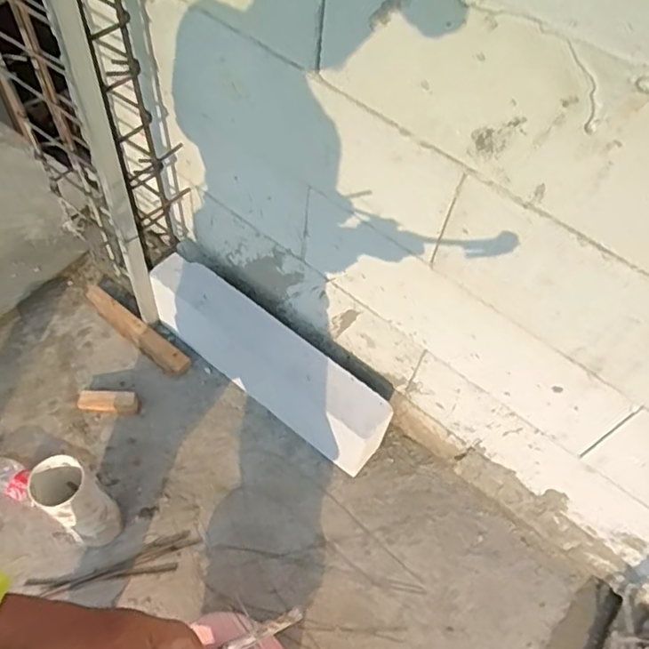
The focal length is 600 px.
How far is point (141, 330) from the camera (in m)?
1.442
